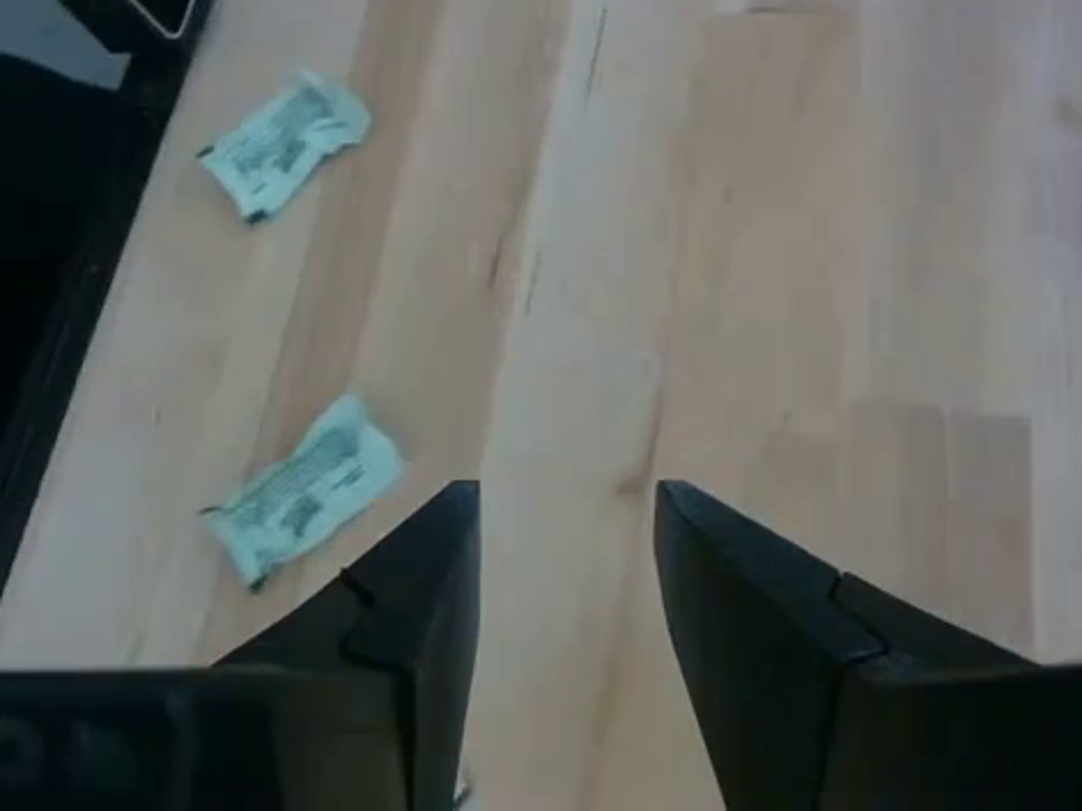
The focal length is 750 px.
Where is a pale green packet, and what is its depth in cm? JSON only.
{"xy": [311, 122], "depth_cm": 24.6}
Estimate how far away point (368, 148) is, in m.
0.245
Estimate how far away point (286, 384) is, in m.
0.224
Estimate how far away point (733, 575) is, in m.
0.079
